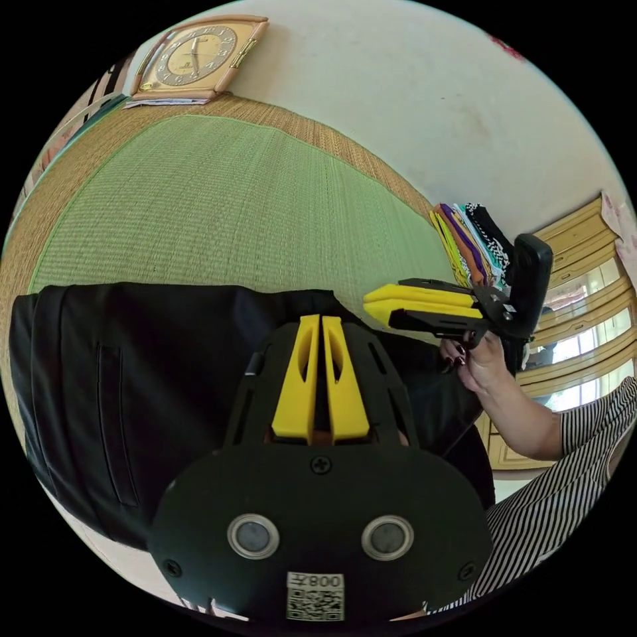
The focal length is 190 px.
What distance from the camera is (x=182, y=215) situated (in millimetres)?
216

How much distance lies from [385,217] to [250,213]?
43.3 cm

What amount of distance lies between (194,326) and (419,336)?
450 millimetres

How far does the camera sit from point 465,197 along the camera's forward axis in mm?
849

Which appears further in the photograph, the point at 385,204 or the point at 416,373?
the point at 385,204

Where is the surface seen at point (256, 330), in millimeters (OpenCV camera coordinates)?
(-78, 7, 220)

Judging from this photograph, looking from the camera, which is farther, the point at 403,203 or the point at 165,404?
the point at 403,203

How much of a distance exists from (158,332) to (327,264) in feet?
0.942

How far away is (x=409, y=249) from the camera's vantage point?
0.539m

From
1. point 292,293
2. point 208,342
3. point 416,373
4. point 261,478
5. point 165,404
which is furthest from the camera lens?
point 416,373

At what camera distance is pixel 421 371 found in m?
0.359

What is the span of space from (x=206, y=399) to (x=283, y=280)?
0.649ft

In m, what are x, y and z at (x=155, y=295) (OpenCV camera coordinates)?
(-0.184, -0.033, 0.159)

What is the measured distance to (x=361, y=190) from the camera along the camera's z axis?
49.2 cm

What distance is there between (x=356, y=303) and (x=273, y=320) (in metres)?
0.179

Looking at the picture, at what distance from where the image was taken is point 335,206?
1.309ft

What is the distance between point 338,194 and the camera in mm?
420

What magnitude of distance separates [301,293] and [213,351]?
0.439 ft

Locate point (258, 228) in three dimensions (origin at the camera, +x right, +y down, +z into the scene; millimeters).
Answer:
(-104, -162, 280)

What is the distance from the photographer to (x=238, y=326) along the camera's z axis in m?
0.212

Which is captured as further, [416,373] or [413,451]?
[416,373]

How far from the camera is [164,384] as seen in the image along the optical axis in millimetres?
146

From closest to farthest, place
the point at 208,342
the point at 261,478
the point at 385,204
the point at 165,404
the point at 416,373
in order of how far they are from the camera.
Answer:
the point at 261,478
the point at 165,404
the point at 208,342
the point at 416,373
the point at 385,204
